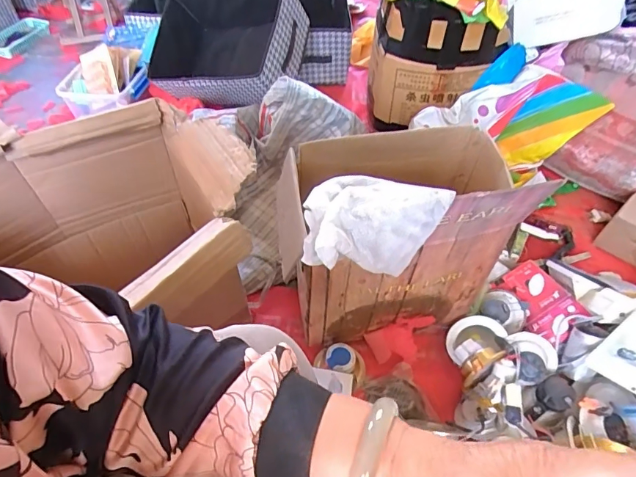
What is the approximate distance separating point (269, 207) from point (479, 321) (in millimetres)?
536

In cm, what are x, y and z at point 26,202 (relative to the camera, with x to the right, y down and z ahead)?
(-49.1, -6.1, 68.8)

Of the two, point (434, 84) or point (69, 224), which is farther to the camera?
point (434, 84)

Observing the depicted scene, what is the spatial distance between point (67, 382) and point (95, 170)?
55.4cm

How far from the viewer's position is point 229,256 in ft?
1.816

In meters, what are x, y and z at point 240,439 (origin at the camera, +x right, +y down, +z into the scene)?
(-0.047, 0.121, 0.257)

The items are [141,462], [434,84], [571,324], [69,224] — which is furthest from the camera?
[434,84]

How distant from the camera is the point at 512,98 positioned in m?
1.137

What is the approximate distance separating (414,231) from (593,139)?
0.828 m

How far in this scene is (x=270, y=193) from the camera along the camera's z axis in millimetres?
1086

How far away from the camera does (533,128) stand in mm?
1153

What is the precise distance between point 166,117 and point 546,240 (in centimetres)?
88.0

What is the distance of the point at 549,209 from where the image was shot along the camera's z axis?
1.138 meters

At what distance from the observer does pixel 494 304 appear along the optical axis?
881 mm

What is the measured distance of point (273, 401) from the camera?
0.882 feet

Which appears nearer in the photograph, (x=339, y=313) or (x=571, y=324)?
(x=339, y=313)

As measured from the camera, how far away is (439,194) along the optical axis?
51.3 centimetres

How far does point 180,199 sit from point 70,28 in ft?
6.432

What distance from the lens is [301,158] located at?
779 mm

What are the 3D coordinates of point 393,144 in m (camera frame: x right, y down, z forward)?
(0.130, -0.164, 0.773)

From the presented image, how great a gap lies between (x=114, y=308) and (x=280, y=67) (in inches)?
41.94

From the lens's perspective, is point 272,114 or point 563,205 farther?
point 563,205

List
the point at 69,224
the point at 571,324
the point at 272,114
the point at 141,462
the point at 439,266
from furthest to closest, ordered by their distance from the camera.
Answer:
1. the point at 272,114
2. the point at 571,324
3. the point at 69,224
4. the point at 439,266
5. the point at 141,462
